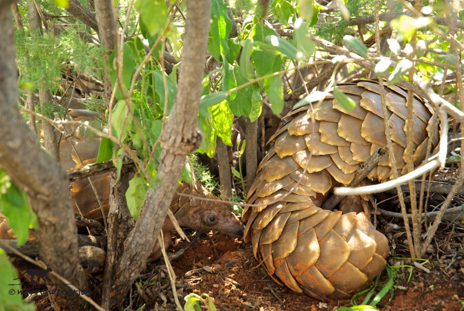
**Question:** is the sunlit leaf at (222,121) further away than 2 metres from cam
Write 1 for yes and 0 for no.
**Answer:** 0

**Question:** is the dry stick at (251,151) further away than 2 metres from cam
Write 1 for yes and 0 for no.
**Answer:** 0

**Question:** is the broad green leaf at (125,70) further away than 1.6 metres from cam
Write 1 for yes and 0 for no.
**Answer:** 0

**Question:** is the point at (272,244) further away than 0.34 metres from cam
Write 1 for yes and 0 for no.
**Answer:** 1

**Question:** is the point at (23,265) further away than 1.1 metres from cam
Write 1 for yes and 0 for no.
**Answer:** 0

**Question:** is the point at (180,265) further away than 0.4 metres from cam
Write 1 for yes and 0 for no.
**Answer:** 1

